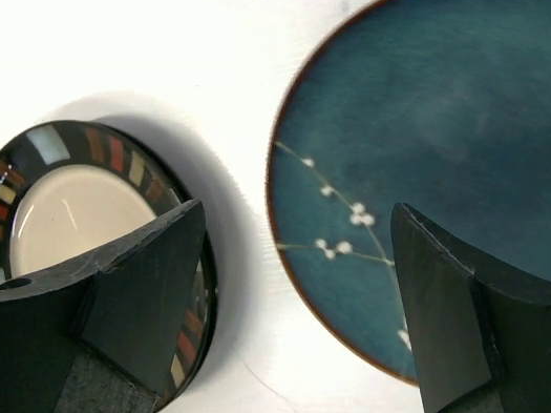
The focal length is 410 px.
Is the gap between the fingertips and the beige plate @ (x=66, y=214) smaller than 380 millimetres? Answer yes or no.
yes
